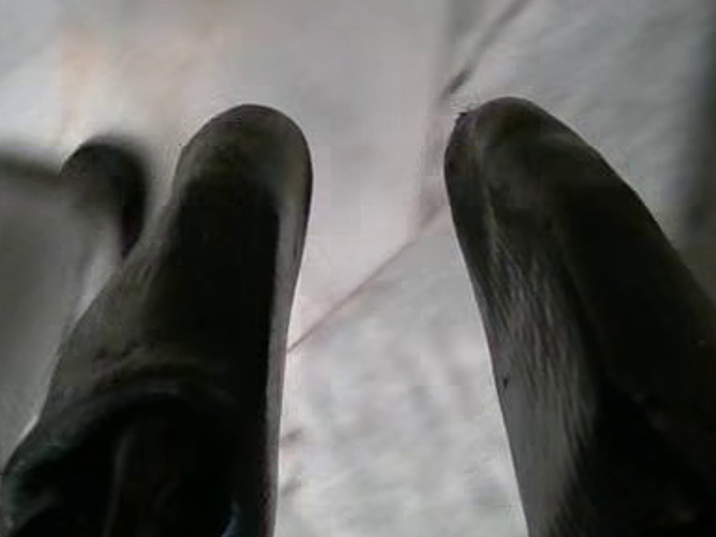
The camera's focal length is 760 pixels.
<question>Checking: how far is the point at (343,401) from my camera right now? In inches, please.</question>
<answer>26.7 inches</answer>
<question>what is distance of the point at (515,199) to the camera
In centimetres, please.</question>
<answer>7.6 centimetres</answer>
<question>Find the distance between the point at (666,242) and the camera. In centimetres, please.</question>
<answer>6.8 centimetres</answer>
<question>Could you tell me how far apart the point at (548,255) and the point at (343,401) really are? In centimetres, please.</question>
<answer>62.3 centimetres</answer>
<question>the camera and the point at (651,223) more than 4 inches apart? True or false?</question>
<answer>False</answer>
